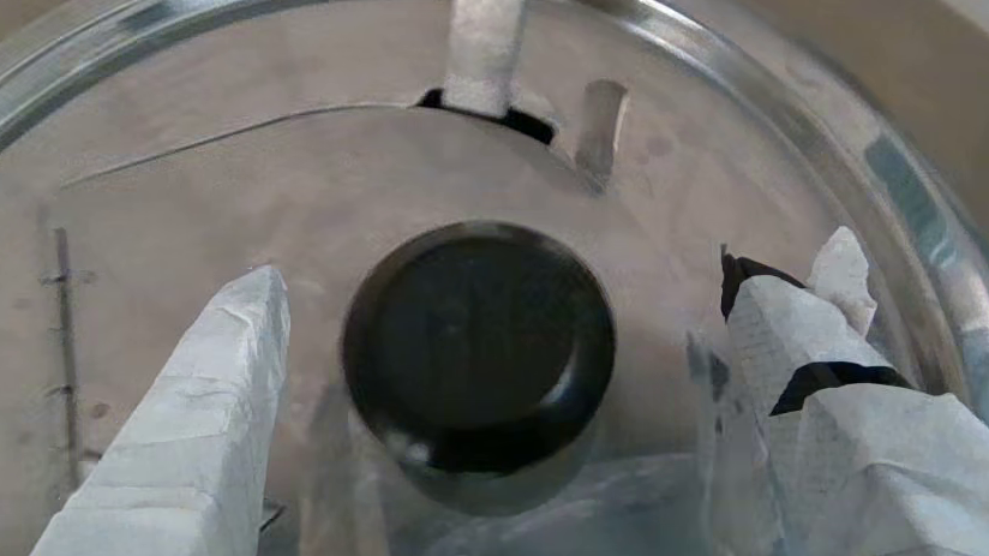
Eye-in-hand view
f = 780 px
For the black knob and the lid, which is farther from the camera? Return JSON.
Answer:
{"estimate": "lid"}
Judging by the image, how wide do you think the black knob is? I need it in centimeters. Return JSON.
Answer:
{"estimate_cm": 4.2}
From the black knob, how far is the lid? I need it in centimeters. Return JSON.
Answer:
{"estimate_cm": 8.7}
